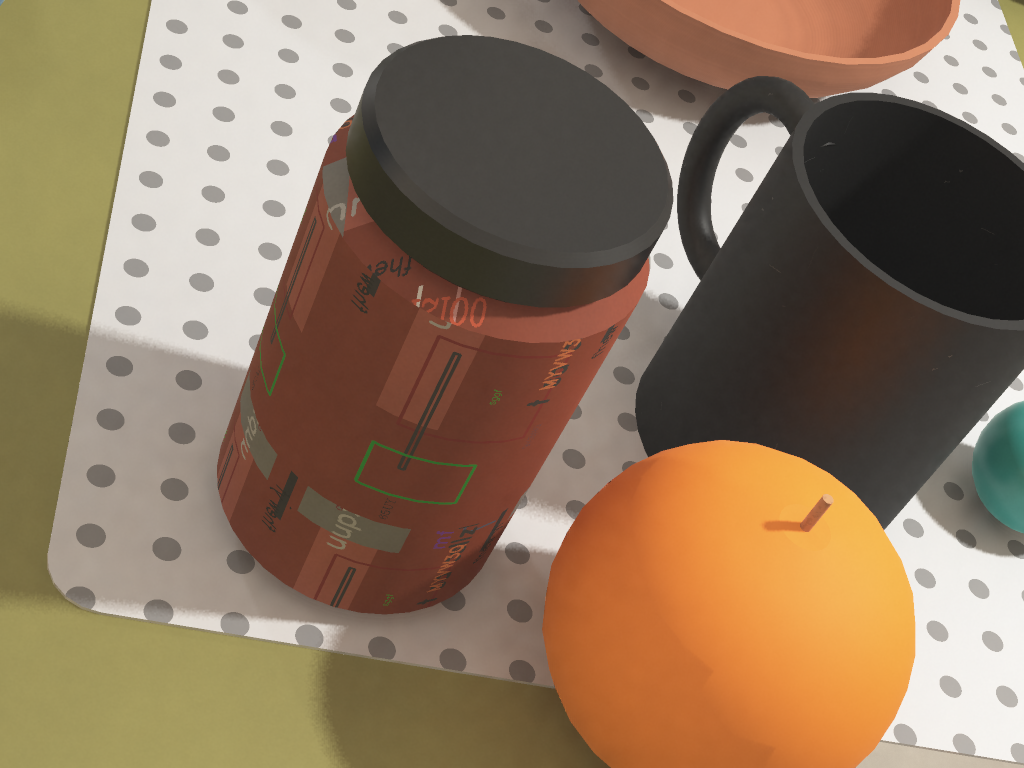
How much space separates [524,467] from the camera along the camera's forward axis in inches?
14.11

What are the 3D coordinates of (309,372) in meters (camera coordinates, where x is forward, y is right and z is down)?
(0.341, -0.041, -0.002)

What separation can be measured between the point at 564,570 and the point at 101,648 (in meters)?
0.10

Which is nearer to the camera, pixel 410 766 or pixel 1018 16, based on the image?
pixel 410 766

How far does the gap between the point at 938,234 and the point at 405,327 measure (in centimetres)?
19.6

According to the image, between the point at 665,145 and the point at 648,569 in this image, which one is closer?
the point at 648,569

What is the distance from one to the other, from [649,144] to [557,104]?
20mm

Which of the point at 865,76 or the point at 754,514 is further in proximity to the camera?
the point at 865,76

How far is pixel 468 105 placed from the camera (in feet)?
1.07

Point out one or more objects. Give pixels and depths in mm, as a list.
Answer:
- jar [438,319]: 314 mm

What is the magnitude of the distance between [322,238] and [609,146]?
6.0cm

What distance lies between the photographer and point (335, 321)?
329 millimetres

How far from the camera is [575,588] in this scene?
357 millimetres

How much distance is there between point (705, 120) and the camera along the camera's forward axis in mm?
466

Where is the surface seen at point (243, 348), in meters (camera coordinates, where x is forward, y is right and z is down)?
(0.431, -0.069, -0.009)

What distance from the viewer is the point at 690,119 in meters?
0.57

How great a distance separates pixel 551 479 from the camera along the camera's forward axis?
43.8 centimetres

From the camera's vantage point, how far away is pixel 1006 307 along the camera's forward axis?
44.0cm
